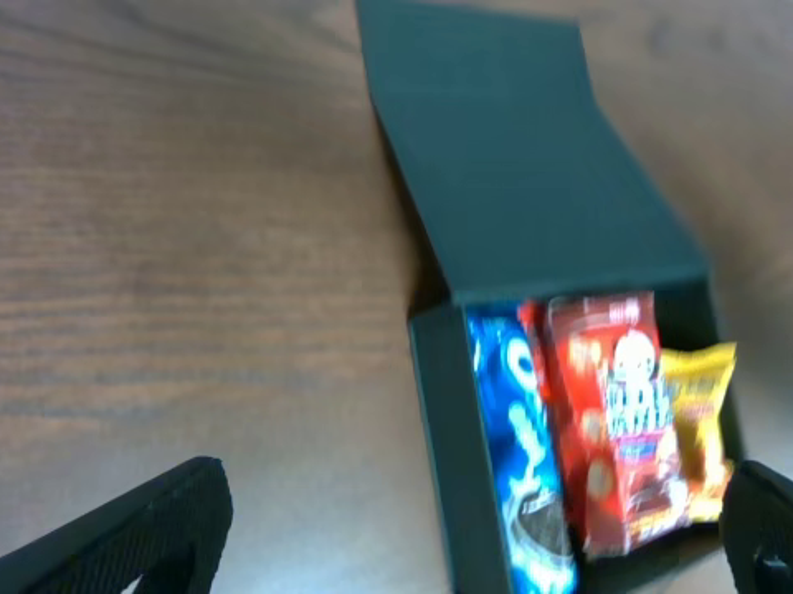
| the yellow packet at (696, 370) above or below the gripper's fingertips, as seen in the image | above |
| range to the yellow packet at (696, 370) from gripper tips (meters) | 0.295 |
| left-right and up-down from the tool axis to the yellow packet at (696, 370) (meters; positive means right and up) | +0.147, -0.125 |
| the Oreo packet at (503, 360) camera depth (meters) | 0.293 |
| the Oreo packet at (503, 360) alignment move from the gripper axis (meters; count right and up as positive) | +0.017, -0.087 |
